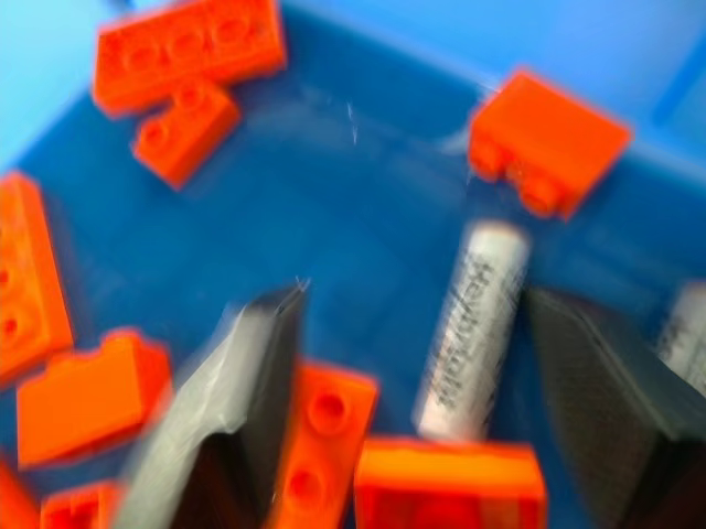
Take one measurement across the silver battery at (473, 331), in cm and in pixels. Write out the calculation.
Real size ≈ 1.6 cm
Edges: (439, 323), (509, 341)
Size in the image = sqrt((509 - 439)^2 + (341 - 323)^2) = 72 px
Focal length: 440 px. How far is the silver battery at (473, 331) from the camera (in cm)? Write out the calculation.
Depth = focal length * real size / size in the image = 440 * 1.6 / 72 = 9.8 cm
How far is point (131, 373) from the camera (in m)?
0.099
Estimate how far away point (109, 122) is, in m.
0.143
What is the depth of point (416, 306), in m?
0.107
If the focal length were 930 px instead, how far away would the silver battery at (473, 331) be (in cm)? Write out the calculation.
Depth = focal length * real size / size in the image = 930 * 1.6 / 72 = 20.7 cm
